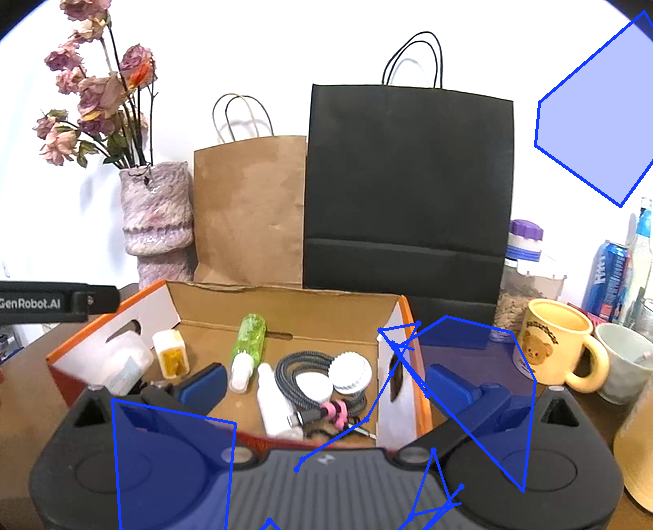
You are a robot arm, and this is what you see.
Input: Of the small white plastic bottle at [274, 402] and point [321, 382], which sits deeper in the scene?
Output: Point [321, 382]
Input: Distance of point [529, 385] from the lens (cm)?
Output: About 29.0 centimetres
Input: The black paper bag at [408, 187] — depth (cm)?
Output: About 32.9 centimetres
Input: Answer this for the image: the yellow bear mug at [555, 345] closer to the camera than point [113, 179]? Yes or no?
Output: Yes
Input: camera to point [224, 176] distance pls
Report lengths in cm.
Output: About 42.7 centimetres
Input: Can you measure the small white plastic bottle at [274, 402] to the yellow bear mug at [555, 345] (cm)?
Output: About 30.6 centimetres
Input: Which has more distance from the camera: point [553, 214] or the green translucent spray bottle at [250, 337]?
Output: Point [553, 214]
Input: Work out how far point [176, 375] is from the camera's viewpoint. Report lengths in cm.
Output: About 29.4 centimetres
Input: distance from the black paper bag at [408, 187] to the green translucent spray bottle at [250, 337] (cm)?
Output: About 25.0 centimetres
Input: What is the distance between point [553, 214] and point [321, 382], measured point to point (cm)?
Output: About 45.2 centimetres
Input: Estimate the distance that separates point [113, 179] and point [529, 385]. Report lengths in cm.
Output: About 85.5 centimetres
